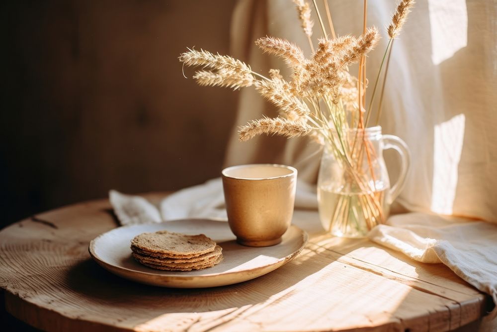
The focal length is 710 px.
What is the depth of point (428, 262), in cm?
75.6
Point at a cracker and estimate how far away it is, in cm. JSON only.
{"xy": [177, 260], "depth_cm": 71.8}
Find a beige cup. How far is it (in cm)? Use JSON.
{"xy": [260, 201], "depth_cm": 77.7}
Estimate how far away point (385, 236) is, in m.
0.813
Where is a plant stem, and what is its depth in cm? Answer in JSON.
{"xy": [377, 79], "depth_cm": 80.4}
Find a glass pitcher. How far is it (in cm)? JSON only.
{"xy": [357, 180], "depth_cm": 83.3}
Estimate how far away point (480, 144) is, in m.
0.878
